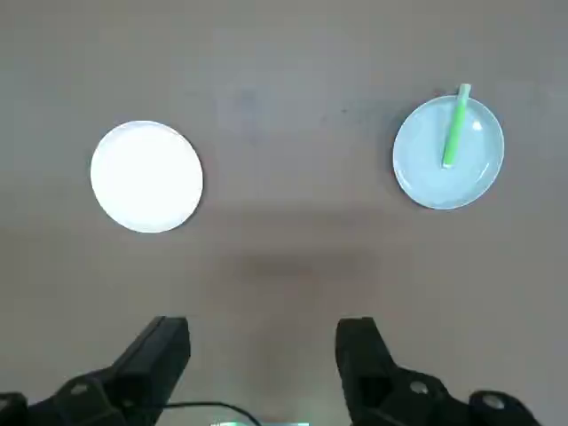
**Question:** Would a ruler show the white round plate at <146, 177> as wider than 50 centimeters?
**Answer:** Nope.

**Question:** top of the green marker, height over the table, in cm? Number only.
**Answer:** 2.6

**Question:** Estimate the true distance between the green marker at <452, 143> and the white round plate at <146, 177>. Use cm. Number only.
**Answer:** 51.2

